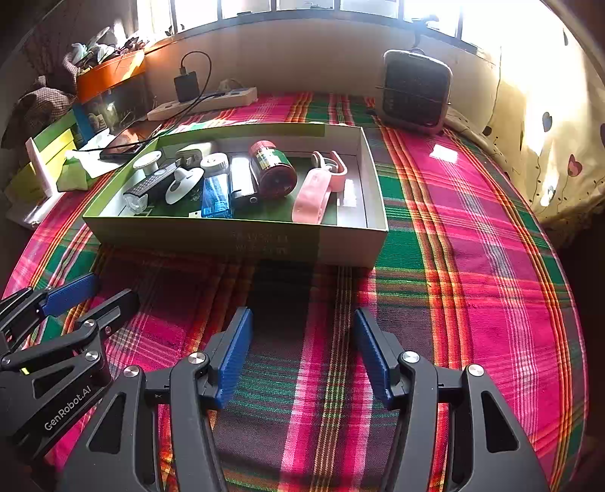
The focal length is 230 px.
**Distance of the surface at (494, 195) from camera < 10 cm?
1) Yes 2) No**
2) No

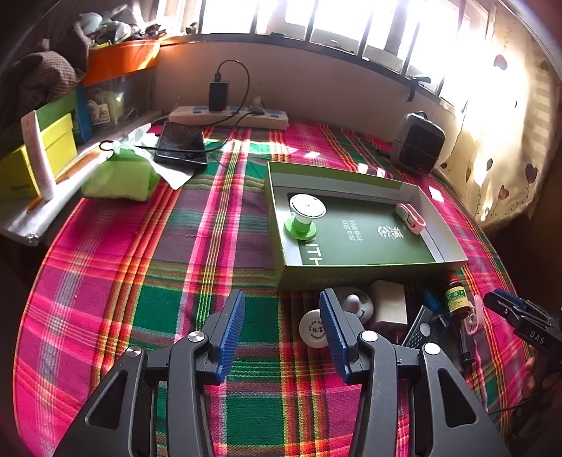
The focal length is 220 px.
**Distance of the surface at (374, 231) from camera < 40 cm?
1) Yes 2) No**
1) Yes

